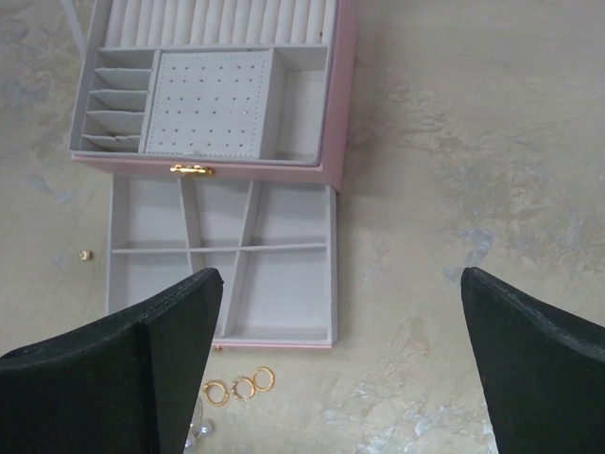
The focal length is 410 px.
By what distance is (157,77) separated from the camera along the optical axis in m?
0.371

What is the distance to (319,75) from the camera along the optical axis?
35.5 centimetres

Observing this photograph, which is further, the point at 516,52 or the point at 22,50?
the point at 22,50

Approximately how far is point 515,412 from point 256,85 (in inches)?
12.20

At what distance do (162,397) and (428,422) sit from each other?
299 mm

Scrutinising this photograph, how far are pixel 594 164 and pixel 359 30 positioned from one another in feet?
0.827

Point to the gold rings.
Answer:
(238,386)

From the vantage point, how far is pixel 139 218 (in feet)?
1.445

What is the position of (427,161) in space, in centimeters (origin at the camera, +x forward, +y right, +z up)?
(37.0, 11.6, 6.1)

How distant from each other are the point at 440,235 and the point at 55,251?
40.4 centimetres

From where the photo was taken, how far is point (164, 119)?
36.5 centimetres

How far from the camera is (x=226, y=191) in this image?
0.412 m

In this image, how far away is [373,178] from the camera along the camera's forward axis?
382mm

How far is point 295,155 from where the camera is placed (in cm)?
35.0

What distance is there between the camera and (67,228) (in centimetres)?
46.7

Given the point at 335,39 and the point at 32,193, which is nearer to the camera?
the point at 335,39

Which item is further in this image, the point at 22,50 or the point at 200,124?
the point at 22,50

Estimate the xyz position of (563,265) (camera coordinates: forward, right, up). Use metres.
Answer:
(0.325, 0.221, -0.032)
